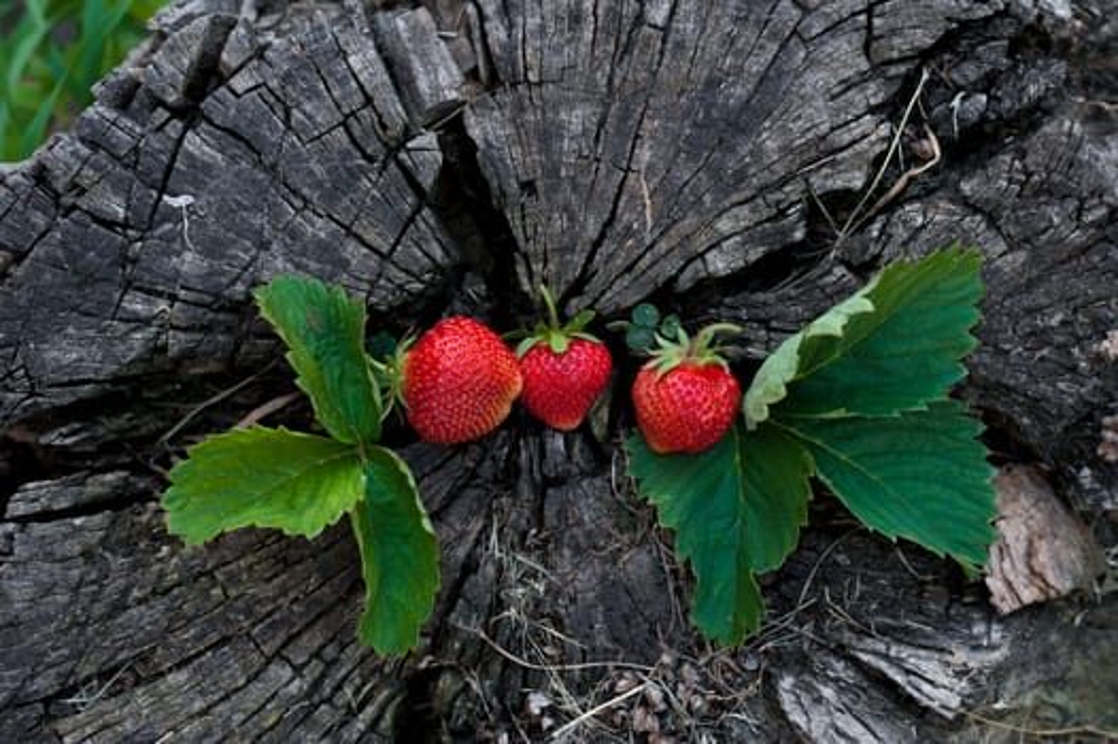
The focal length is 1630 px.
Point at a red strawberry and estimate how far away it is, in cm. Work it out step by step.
Location: (562, 370)
Opposite edges: (545, 288), (562, 430)
Size in pixels = sqrt((562 - 545)**2 + (430 - 288)**2) = 143 px
Physical size ~ 4.2 cm
Depth = focal length * physical size / size in pixels = 1630 * 4.2 / 143 = 47.9 cm
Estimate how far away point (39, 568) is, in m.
0.461
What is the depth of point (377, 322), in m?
0.489
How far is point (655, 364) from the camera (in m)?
0.479
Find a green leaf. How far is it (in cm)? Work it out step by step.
Location: (878, 345)
Opposite edges: (747, 419), (980, 285)
Size in pixels = sqrt((980 - 747)**2 + (419 - 285)**2) = 269 px
Physical size ~ 7.7 cm
Depth = focal length * physical size / size in pixels = 1630 * 7.7 / 269 = 46.7 cm
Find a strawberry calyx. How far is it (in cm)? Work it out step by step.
Location: (691, 349)
Opposite edges: (645, 364), (740, 332)
Size in pixels = sqrt((740 - 645)**2 + (364 - 332)**2) = 100 px
Physical size ~ 3.0 cm
Depth = focal length * physical size / size in pixels = 1630 * 3.0 / 100 = 48.9 cm
